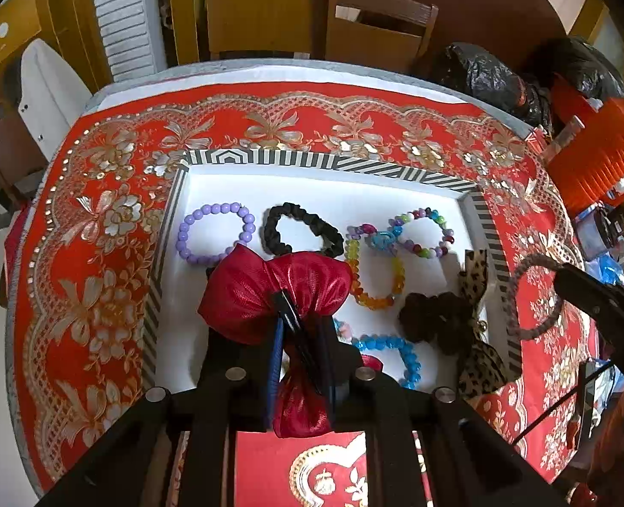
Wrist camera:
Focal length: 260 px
Q: Give me the range from the camera to the red floral cloth at (88, 277).
A: 18.5 centimeters
Q: Give me the range from the camera to pixel (435, 298).
A: 21.4 centimeters
Q: Give me the range from the camera to the leopard bow at (472, 311).
A: 21.3 centimeters
Q: Give me the range from the camera to the black scrunchie at (301, 234).
A: 23.8 centimeters
